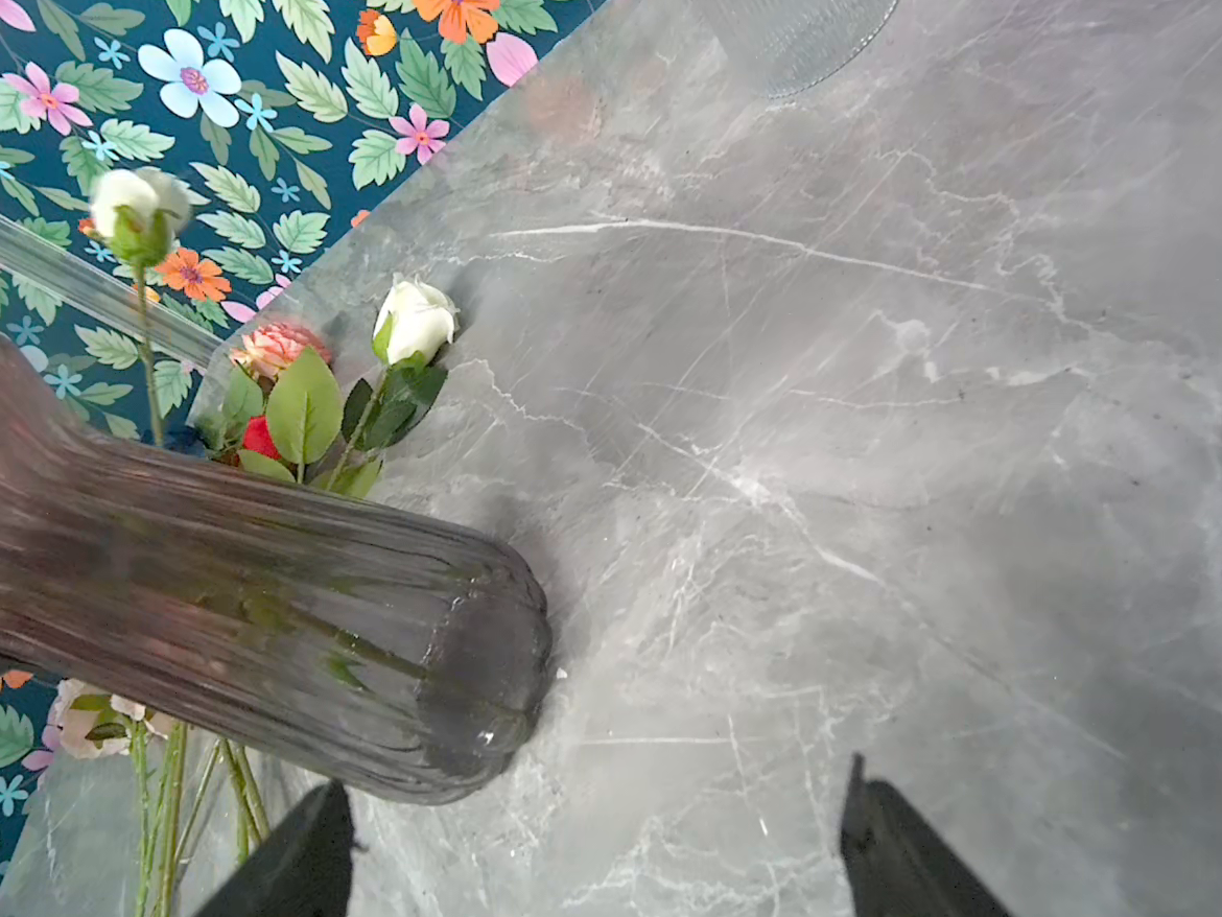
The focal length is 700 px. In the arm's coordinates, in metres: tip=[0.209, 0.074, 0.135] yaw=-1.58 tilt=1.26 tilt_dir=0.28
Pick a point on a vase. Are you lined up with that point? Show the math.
Vase: at (328, 627)
Where the gripper would land if lowered straight down: (941, 903)
Offset right in the picture ≈ -0.144 m
Offset up in the picture ≈ 0.076 m
Picture right, in the arm's axes = (cos(yaw), sin(yaw)) = (cos(-1.58), sin(-1.58)) = (-0.009, -1.000)
Picture up, in the arm's axes = (-sin(yaw), cos(yaw)) = (1.000, -0.009)
Move = offset right × picture right + offset up × picture up = -0.144 × (-0.009, -1.000) + 0.076 × (1.000, -0.009) = (0.077, 0.143) m
Target = tip + move = (0.209, 0.074) + (0.077, 0.143) = (0.286, 0.217) m
Length of the move = √(0.077² + 0.143²) = 0.162 m
Lined up (within 0.02 m)? 0.162 ≥ 0.02, so no
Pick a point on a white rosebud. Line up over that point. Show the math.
White rosebud: at (418, 313)
Where the gripper would land if lowered straight down: (941, 903)
Offset right in the picture ≈ -0.212 m
Offset up in the picture ≈ 0.305 m
Picture right, in the arm's axes = (cos(yaw), sin(yaw)) = (cos(-1.58), sin(-1.58)) = (-0.009, -1.000)
Picture up, in the arm's axes = (-sin(yaw), cos(yaw)) = (1.000, -0.009)
Move = offset right × picture right + offset up × picture up = -0.212 × (-0.009, -1.000) + 0.305 × (1.000, -0.009) = (0.307, 0.209) m
Target = tip + move = (0.209, 0.074) + (0.307, 0.209) = (0.516, 0.283) m
Length of the move = √(0.307² + 0.209²) = 0.371 m
Lined up to begin with (within 0.02 m)? 0.371 ≥ 0.02, so no
